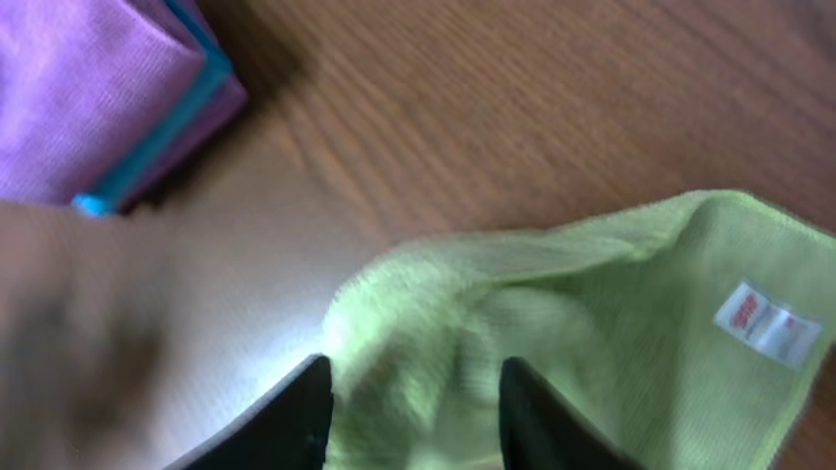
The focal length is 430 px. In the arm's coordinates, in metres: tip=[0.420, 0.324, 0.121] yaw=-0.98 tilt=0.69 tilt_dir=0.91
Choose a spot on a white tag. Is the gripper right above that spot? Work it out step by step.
White tag: pixel (759, 320)
Where the gripper would land: (470, 359)
Error right in the picture ~ 0.123 m
Error up in the picture ~ 0.017 m
Picture right, in the arm's axes = (cos(yaw), sin(yaw)) = (cos(-0.98), sin(-0.98)) = (0.557, -0.830)
Picture up, in the arm's axes = (-sin(yaw), cos(yaw)) = (0.830, 0.557)
Move = error right * picture right + error up * picture up = 0.123 * (0.557, -0.830) + 0.017 * (0.830, 0.557) = (0.083, -0.093) m
Target = tip + move = (0.420, 0.324) + (0.083, -0.093) = (0.503, 0.231) m
Length of the move = sqrt(0.083**2 + (-0.093)**2) = 0.125 m
Lined up (within 0.02 m)? 0.125 >= 0.02, so no
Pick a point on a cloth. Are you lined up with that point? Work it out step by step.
Cloth: pixel (591, 295)
Where the gripper would land: (470, 359)
Error right in the picture ~ 0.054 m
Error up in the picture ~ 0.029 m
Picture right, in the arm's axes = (cos(yaw), sin(yaw)) = (cos(-0.98), sin(-0.98)) = (0.557, -0.830)
Picture up, in the arm's axes = (-sin(yaw), cos(yaw)) = (0.830, 0.557)
Move = error right * picture right + error up * picture up = 0.054 * (0.557, -0.830) + 0.029 * (0.830, 0.557) = (0.054, -0.029) m
Target = tip + move = (0.420, 0.324) + (0.054, -0.029) = (0.474, 0.295) m
Length of the move = sqrt(0.054**2 + (-0.029)**2) = 0.061 m
Lined up (within 0.02 m)? 0.061 >= 0.02, so no
